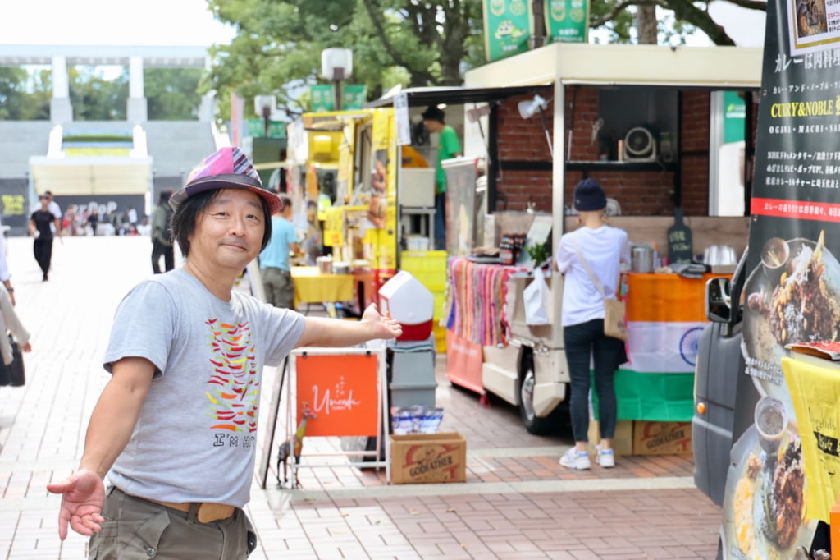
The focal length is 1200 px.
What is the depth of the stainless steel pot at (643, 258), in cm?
867.2
